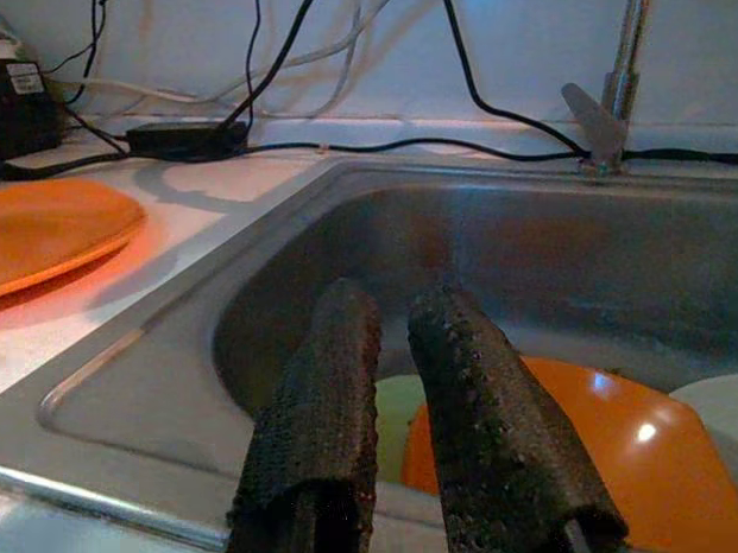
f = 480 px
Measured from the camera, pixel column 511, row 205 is 17.9 inches away.
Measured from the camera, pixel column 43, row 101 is 24.4 inches away.
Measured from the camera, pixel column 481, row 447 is 2.6 inches away.
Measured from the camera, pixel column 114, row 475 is 5.8 inches away.
